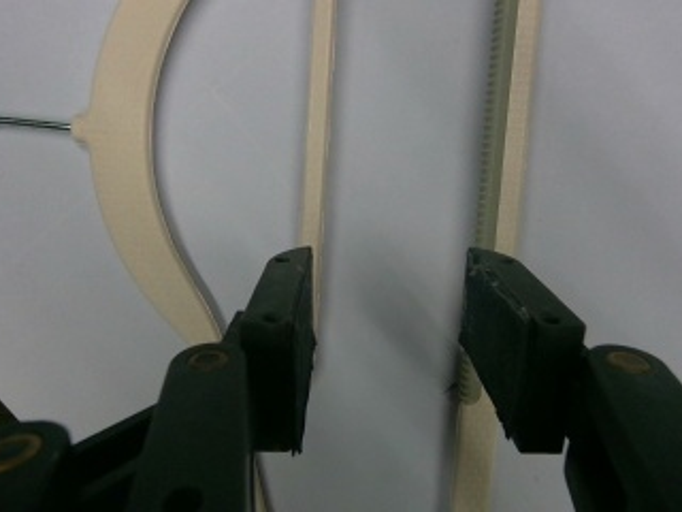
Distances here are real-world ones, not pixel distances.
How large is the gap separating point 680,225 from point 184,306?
0.502 feet

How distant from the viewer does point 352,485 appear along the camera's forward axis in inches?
5.84

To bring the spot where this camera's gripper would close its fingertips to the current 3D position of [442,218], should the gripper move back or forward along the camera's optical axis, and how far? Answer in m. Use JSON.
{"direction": "forward", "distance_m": 0.027}

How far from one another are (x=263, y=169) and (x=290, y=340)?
0.077 m

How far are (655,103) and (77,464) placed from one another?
16.3 centimetres

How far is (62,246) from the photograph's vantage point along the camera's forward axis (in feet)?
0.476

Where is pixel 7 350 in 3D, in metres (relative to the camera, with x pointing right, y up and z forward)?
(-0.107, -0.030, 0.149)

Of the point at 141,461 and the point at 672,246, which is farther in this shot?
the point at 672,246

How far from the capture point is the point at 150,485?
0.050 metres

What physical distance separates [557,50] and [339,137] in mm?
68

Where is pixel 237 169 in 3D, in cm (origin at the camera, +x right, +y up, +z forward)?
(-3.1, 2.6, 14.1)

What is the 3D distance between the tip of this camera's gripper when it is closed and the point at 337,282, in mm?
32

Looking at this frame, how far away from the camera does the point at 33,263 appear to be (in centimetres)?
14.6

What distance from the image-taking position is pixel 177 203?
14.3cm

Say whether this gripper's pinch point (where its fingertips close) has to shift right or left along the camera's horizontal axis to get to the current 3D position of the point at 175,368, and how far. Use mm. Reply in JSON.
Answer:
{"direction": "left", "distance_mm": 36}

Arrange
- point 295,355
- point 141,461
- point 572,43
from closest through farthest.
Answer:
1. point 141,461
2. point 295,355
3. point 572,43

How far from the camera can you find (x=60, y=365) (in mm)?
149

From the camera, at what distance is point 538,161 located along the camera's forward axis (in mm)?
137

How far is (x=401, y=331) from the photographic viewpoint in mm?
143

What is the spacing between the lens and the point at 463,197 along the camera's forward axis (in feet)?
0.454

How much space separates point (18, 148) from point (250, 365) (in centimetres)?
11.9

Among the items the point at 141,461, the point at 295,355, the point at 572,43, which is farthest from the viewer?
the point at 572,43

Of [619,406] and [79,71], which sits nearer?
[619,406]

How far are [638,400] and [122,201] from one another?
139mm

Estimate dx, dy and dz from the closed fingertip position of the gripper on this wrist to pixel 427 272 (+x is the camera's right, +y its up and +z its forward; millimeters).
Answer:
(16, 4, 29)

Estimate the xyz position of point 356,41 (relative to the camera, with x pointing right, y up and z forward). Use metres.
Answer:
(0.005, 0.063, 0.136)
